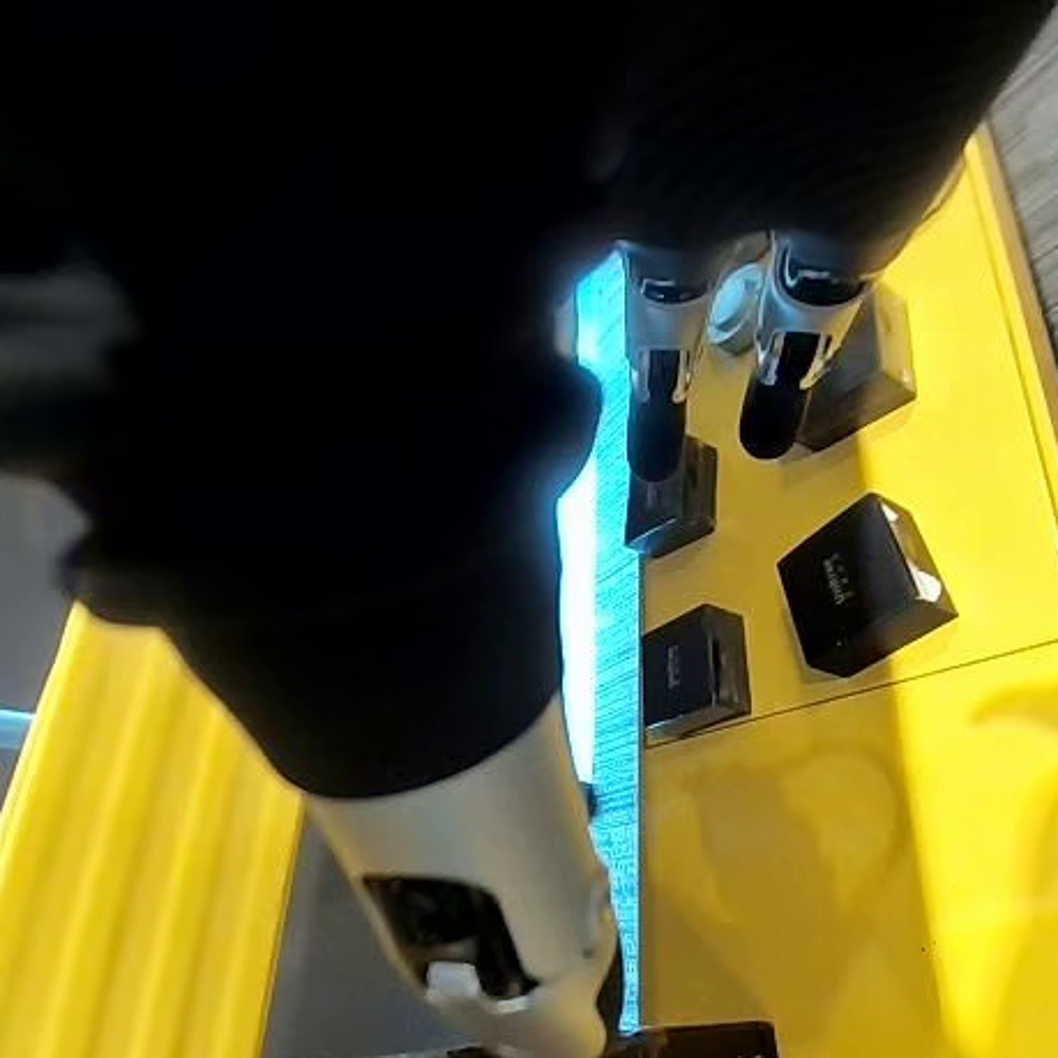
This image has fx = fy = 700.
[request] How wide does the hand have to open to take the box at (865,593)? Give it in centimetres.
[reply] about 10.4 cm
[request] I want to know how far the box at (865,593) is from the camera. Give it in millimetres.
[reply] about 498 mm
